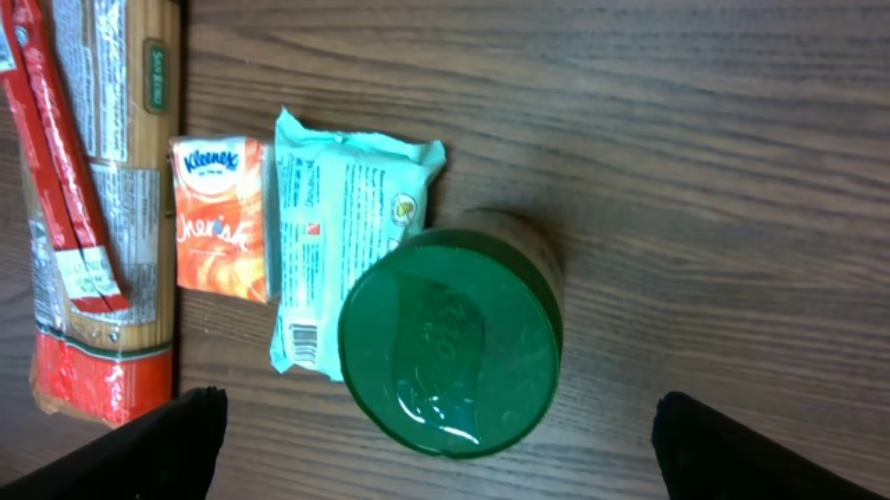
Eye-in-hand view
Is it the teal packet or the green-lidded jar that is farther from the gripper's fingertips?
the teal packet
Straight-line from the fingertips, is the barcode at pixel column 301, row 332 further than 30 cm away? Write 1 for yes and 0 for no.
0
